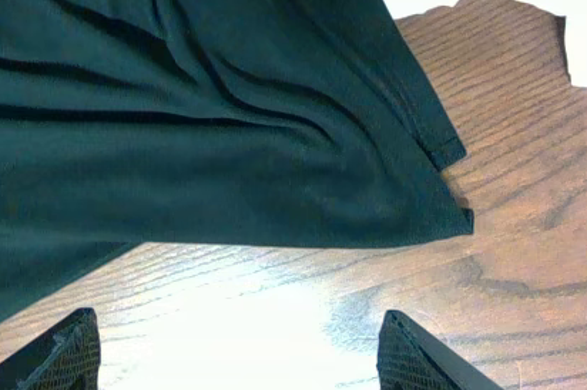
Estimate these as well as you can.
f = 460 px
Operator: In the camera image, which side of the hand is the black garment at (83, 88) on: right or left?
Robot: left
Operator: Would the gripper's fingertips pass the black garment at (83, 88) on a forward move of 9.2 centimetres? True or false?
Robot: false
